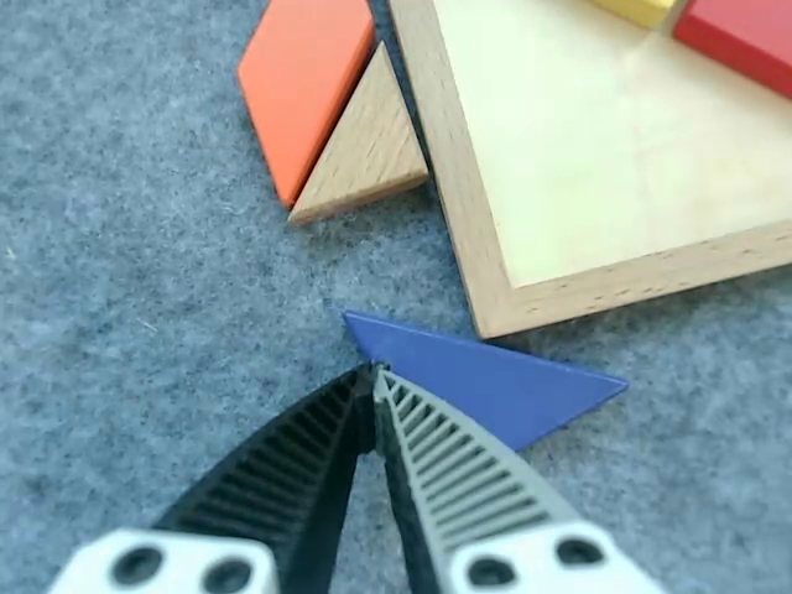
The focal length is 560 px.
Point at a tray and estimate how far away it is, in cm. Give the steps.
Location: (460, 186)
Edges: (433, 171), (765, 87)
Apparent size = √((765 − 433)² + (171 − 87)²) = 342 px
Actual size ≈ 8.0 cm
Depth = focal length × actual size / apparent size = 560 × 8.0 / 342 = 13.1 cm
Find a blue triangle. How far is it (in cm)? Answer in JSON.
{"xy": [495, 378], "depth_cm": 12.1}
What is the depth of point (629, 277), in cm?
12.2
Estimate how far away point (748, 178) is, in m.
0.129
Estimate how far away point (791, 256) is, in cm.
12.0
